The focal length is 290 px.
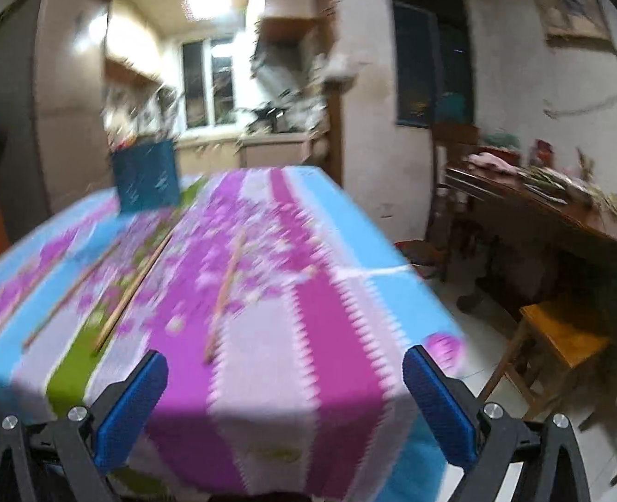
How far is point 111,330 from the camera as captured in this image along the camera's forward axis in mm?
197

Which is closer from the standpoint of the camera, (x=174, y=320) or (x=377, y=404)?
(x=377, y=404)

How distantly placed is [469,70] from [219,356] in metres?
2.566

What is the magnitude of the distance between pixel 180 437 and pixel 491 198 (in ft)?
3.266

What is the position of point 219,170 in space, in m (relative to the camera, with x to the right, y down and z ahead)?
(-1.029, -0.971, 3.148)

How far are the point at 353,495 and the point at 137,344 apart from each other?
24.3cm

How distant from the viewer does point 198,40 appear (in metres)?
2.807

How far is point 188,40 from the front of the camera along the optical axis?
9.000ft

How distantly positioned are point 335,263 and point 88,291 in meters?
0.284

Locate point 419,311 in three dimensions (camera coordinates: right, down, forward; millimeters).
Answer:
(96, 50, 227)

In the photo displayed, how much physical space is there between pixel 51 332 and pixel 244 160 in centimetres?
177.4

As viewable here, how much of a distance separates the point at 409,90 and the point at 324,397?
6.512ft

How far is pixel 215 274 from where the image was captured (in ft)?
0.929

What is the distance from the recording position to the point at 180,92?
307.3 centimetres

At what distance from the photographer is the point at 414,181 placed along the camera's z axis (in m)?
1.838

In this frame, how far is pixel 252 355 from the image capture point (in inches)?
7.26

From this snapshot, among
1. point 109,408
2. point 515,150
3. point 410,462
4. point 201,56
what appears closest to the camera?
point 109,408

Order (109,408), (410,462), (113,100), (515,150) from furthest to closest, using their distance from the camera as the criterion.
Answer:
(113,100), (515,150), (410,462), (109,408)

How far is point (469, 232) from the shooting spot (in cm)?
166.1

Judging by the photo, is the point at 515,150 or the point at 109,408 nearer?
the point at 109,408

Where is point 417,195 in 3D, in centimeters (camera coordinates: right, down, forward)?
(77.6, -40.4, 189.0)

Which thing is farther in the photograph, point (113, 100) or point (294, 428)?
point (113, 100)

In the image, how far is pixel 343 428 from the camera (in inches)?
5.94
